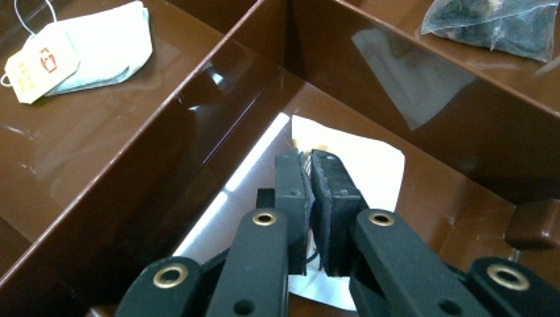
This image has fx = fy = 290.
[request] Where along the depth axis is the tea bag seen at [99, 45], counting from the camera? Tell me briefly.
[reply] 13.1 centimeters or so.
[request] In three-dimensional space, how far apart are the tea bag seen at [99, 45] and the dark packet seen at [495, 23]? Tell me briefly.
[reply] Roughly 18.1 centimeters in a straight line.
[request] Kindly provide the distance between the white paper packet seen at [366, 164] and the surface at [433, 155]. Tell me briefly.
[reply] Somewhere around 3.8 centimeters.
